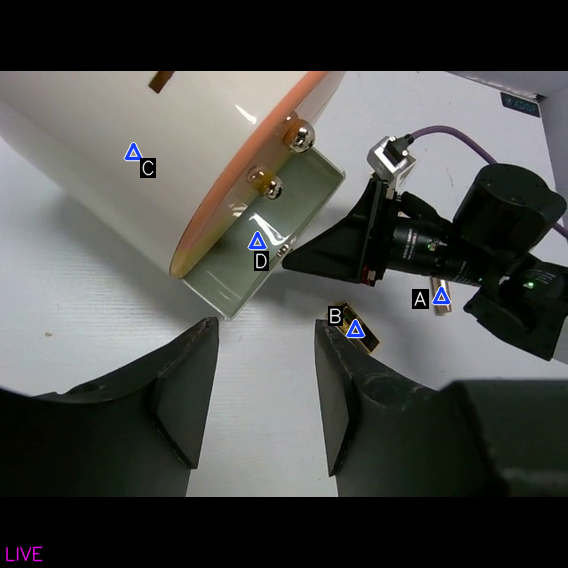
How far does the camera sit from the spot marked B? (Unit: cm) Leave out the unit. 44.5
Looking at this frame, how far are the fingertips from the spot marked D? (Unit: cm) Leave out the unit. 21.8
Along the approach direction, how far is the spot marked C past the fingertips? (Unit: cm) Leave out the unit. 10.1
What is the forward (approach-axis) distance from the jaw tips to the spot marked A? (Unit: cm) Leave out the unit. 23.6
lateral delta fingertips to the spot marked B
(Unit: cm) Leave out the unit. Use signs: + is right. +10.4
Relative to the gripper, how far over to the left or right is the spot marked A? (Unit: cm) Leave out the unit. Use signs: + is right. +24.7
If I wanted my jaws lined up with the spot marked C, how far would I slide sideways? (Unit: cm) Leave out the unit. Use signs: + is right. -7.7
